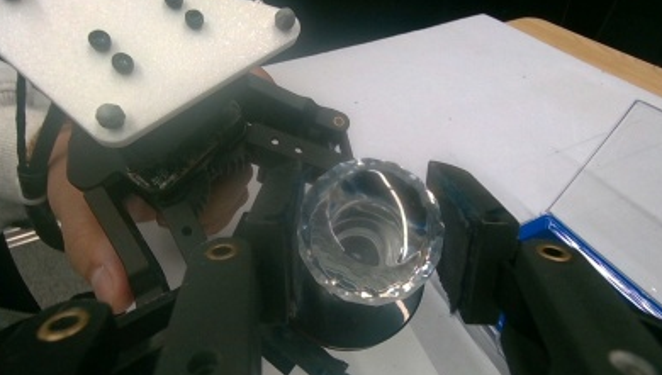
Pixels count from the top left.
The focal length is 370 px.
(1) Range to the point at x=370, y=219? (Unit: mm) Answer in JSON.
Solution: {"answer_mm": 88}
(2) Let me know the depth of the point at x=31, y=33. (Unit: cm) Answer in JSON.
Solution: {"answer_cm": 8.2}
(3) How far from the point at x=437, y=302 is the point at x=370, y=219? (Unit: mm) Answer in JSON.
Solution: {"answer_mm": 154}
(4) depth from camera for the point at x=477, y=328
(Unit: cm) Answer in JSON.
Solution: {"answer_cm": 20.6}
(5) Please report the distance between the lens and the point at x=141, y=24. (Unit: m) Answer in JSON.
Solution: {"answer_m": 0.090}
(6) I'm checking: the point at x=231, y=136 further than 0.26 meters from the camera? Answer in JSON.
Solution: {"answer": false}
